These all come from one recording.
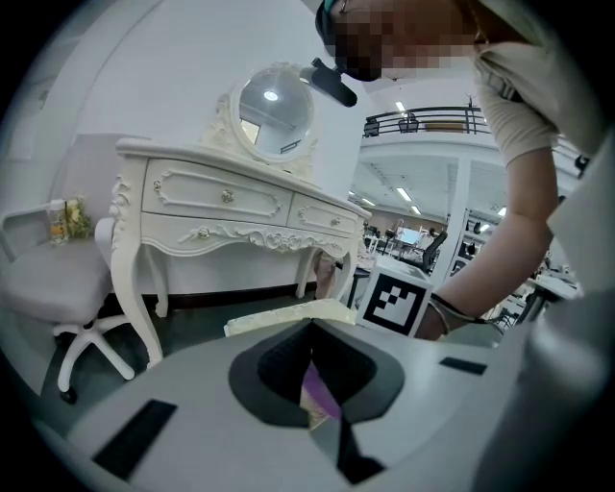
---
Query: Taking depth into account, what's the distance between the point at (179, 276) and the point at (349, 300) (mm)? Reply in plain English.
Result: 1023 mm or so.
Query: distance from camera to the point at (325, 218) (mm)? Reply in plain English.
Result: I'd estimate 560 mm.
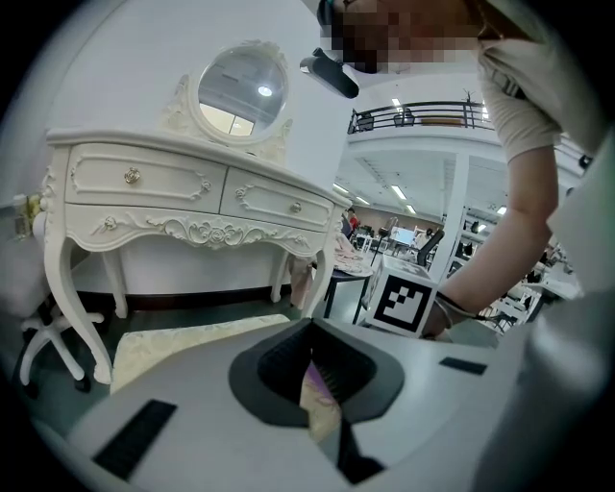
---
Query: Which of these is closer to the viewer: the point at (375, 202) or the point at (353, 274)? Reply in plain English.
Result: The point at (353, 274), it seems.
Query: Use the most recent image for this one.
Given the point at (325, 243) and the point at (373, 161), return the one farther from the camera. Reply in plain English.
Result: The farther one is the point at (373, 161).
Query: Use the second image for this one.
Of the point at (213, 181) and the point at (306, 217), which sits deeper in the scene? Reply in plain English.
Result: The point at (306, 217) is deeper.
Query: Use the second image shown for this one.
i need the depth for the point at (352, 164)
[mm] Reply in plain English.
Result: I'd estimate 3647 mm.
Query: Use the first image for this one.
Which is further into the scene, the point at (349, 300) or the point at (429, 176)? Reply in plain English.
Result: The point at (429, 176) is the more distant one.
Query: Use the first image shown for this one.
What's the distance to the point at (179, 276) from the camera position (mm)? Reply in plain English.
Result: 640 mm.
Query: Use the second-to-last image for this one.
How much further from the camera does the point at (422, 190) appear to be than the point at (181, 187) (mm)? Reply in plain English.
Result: It's 3430 mm deeper.
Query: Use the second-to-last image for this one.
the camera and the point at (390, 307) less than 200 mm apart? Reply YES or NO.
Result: YES.
